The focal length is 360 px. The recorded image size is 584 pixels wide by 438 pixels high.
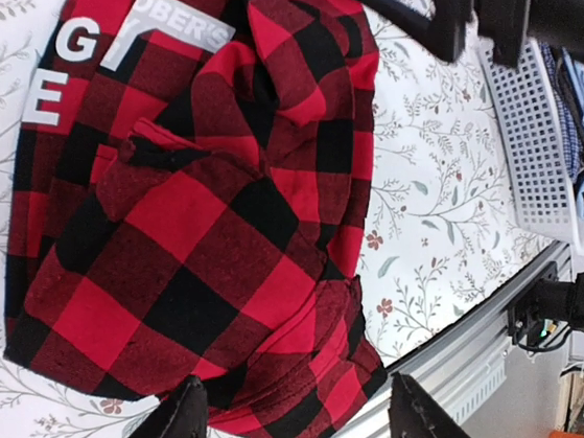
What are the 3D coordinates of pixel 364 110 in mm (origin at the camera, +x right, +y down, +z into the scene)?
(57, -86, 269)

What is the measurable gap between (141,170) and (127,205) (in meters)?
0.021

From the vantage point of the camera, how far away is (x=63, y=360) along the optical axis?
159mm

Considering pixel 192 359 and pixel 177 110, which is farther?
pixel 177 110

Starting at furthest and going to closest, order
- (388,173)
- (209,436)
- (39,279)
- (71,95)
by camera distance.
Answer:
(388,173), (209,436), (71,95), (39,279)

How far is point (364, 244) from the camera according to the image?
0.300 meters

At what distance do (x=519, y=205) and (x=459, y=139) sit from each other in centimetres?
15.1

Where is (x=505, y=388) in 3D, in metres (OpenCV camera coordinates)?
(0.314, 0.253, 0.423)

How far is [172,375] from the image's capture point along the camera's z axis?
6.87 inches

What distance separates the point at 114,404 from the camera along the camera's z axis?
0.194 m

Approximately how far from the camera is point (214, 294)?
175 millimetres

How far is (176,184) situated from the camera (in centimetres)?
17.0

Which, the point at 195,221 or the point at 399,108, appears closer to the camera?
the point at 195,221

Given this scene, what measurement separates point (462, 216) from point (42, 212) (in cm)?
39.5

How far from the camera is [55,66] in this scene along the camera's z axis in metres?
0.179

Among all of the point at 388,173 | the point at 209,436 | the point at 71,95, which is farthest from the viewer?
the point at 388,173

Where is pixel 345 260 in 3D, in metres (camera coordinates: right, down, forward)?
(0.040, 0.032, 0.266)

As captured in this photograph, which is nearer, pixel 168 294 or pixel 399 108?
pixel 168 294

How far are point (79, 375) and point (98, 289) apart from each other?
0.054m

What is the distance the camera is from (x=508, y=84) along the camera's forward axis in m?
0.390

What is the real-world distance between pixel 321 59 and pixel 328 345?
0.174 meters

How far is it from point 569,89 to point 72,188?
0.487 meters

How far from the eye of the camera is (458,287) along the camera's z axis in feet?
1.197
